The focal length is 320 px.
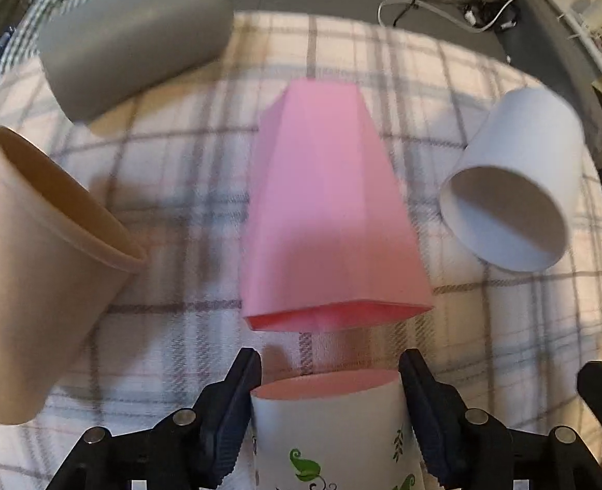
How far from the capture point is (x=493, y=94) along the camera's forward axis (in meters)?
0.208

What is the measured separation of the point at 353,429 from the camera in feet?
0.243

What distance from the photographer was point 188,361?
0.423 feet

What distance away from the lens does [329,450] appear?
7.1 cm

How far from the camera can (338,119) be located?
0.112 meters

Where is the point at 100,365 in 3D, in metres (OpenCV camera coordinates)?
(-0.097, 0.054, 0.122)

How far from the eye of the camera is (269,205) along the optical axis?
101mm

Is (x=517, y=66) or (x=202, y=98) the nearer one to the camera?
(x=202, y=98)

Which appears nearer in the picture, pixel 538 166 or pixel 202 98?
pixel 538 166

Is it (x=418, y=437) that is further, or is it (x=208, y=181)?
(x=208, y=181)

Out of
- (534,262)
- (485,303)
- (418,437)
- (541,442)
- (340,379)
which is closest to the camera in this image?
(541,442)

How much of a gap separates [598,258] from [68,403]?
38.6 centimetres

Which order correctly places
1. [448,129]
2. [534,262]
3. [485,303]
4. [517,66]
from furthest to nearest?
[517,66] → [448,129] → [485,303] → [534,262]

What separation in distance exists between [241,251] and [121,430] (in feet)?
0.346

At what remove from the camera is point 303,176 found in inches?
3.97

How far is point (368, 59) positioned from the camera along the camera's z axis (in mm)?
192

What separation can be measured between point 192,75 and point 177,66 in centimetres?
1.7

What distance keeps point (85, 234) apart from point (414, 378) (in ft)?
0.348

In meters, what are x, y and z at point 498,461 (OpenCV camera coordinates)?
(0.044, 0.048, 0.049)

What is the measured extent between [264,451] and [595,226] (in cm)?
30.7

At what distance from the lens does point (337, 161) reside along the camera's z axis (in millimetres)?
102

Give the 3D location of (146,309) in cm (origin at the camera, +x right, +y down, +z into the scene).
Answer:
(-7.1, 2.8, 13.2)

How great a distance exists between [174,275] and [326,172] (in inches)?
3.36
